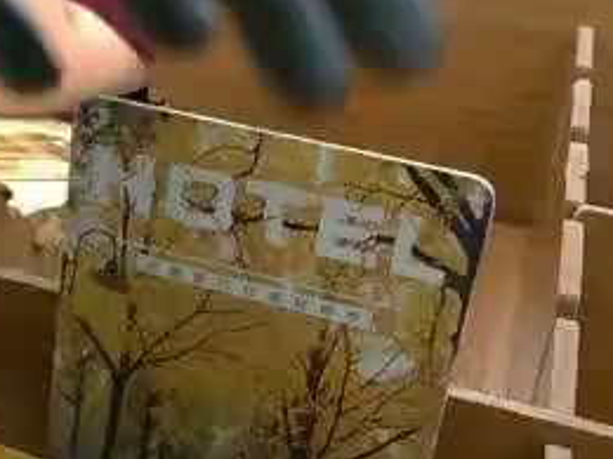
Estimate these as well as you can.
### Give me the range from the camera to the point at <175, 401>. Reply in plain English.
Its depth is about 0.129 m.

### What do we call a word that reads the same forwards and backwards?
A palindrome

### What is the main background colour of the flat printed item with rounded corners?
Mustard yellow

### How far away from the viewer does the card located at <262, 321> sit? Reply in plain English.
That's 0.122 m.

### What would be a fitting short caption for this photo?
Tree-patterned card among wooden dividers

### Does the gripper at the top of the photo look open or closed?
The blurry dark fingers at the top look open, with gaps between them.

